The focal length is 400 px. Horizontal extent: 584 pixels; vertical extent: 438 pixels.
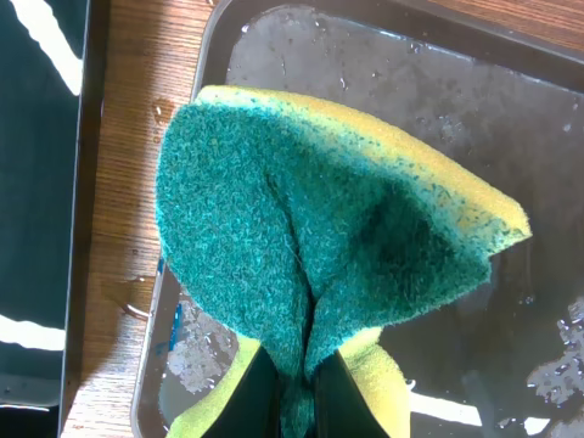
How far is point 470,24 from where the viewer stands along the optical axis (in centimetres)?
19.9

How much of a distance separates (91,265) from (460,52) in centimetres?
23.6

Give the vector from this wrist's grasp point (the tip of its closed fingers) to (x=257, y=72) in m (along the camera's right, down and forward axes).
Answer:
(-0.019, -0.111, 0.112)

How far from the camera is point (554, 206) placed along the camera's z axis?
23.5cm

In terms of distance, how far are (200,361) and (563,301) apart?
236mm

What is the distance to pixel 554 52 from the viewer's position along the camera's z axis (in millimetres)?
205

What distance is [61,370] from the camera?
235 millimetres

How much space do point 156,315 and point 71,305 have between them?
4.4cm

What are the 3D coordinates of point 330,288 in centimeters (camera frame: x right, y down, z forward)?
(0.9, 1.6, 8.8)

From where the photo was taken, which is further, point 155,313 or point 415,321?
point 415,321

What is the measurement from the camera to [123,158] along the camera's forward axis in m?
0.214

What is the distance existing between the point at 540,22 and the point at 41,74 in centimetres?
26.5

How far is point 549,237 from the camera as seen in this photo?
0.240 metres

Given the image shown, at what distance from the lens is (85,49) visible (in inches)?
7.20

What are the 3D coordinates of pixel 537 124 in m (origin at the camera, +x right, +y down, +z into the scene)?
(0.141, -0.054, 0.223)

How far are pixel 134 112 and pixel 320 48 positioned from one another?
104mm

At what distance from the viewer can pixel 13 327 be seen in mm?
227

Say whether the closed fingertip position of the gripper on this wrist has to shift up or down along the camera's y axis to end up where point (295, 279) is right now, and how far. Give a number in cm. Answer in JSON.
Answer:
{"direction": "up", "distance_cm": 2.1}

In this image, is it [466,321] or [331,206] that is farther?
[466,321]

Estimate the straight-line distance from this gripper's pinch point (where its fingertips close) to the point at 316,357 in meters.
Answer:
0.015

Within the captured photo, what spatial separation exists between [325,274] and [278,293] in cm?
1.2

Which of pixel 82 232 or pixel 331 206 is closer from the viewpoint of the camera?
pixel 331 206

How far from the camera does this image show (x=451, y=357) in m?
0.254

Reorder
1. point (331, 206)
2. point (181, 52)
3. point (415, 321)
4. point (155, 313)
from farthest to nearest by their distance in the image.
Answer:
point (415, 321)
point (155, 313)
point (181, 52)
point (331, 206)

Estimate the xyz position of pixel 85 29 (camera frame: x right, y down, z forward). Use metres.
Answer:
(-0.094, -0.086, 0.180)

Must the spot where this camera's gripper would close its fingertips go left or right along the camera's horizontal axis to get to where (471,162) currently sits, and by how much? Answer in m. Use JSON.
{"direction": "right", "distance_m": 0.103}

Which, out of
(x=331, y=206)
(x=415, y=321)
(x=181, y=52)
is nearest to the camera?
(x=331, y=206)
